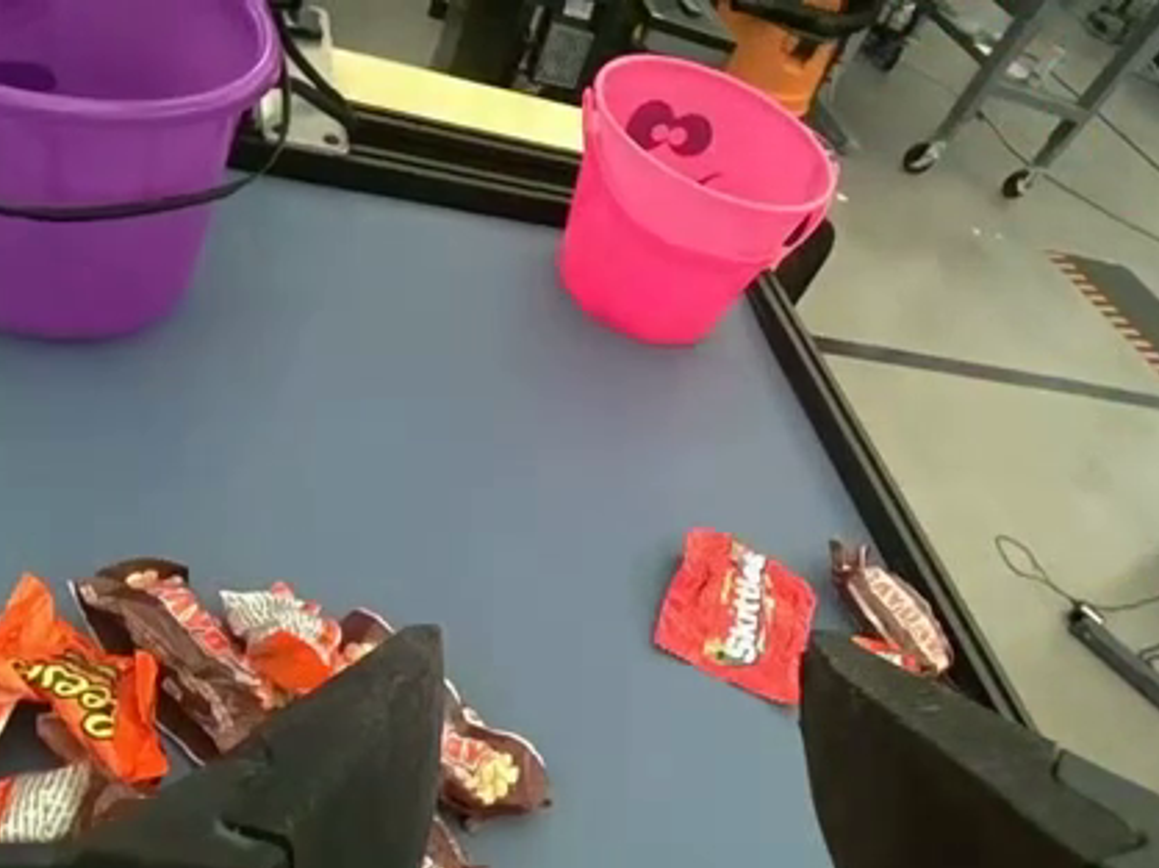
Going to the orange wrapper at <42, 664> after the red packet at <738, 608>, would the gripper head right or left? Left
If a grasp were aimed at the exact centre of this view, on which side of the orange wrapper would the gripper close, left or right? Right
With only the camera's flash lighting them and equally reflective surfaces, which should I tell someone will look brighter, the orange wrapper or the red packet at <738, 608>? The orange wrapper
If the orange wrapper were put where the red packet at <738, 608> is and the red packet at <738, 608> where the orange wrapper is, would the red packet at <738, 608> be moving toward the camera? Yes
